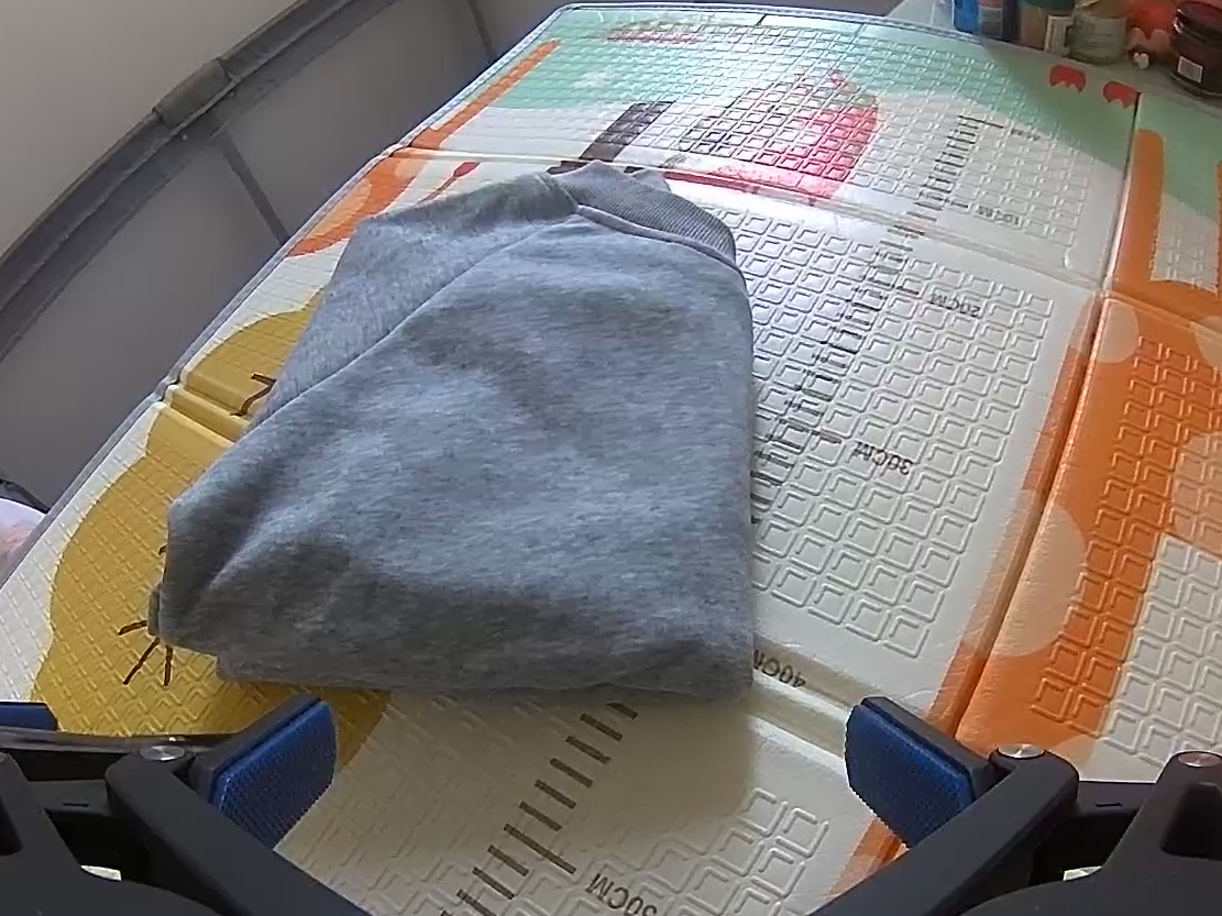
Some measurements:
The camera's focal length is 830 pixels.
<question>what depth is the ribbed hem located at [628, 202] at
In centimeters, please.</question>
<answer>The distance from the camera to the ribbed hem located at [628, 202] is 44.3 cm.</answer>
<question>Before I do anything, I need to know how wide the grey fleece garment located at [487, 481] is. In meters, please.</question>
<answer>The physical width of the grey fleece garment located at [487, 481] comes out to 0.236 m.</answer>
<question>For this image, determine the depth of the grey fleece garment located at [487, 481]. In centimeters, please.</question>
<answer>Seen from the camera, the grey fleece garment located at [487, 481] lies at a depth of 35.3 cm.</answer>
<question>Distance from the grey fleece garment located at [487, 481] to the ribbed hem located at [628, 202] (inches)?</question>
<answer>The real-world distance between the ribbed hem located at [628, 202] and the grey fleece garment located at [487, 481] is approximately 7.8 in.</answer>
